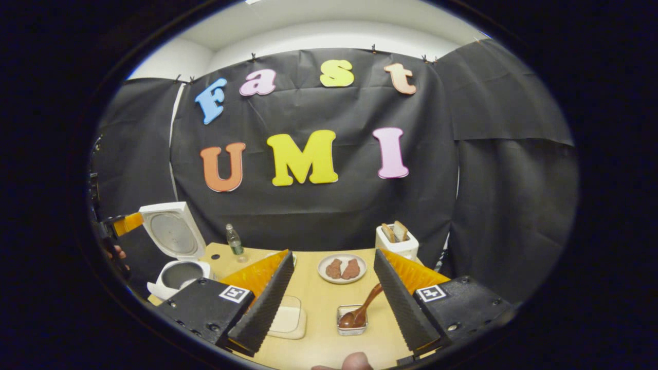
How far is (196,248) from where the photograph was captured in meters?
0.376

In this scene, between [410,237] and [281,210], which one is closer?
[410,237]

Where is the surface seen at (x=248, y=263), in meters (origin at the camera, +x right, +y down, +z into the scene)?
(-0.389, 0.399, 0.639)

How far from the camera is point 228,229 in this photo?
0.606 m

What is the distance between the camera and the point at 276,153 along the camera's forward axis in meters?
0.831

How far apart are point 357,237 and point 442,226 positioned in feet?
1.885

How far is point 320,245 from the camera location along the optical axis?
0.892 metres

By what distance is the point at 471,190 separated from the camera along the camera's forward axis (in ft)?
2.278

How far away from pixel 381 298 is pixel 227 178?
99.6 centimetres

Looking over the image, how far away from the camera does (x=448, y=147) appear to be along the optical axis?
0.813 metres

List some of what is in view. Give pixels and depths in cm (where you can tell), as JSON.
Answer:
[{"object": "pale wooden table", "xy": [318, 308], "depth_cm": 39.8}, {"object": "small bottle", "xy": [234, 240], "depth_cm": 61.3}, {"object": "cooker", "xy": [177, 275]}, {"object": "toaster", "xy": [398, 245], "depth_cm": 50.5}, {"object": "flat pale dish", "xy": [288, 321]}, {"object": "small clear holder", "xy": [352, 331]}]

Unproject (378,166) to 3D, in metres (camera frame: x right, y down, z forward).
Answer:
(0.251, -0.138, 0.845)

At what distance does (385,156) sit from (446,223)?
0.640m

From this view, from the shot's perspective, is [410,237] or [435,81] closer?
[410,237]

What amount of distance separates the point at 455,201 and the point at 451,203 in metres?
0.048

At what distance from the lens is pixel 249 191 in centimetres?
84.9

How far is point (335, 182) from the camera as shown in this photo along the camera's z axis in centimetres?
85.9
